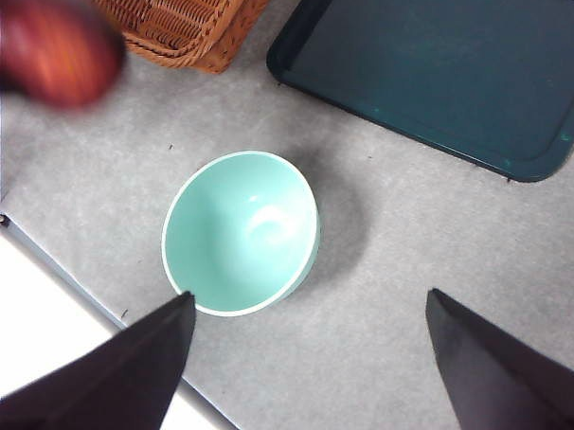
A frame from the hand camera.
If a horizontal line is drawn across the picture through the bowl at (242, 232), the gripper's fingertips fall below it.
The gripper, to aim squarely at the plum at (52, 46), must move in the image up.
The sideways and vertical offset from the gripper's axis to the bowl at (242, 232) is 55 mm left and 74 mm down.
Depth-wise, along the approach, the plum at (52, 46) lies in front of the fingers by 72 mm.
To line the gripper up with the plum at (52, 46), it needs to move 101 mm left.
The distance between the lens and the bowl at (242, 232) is 340 mm.
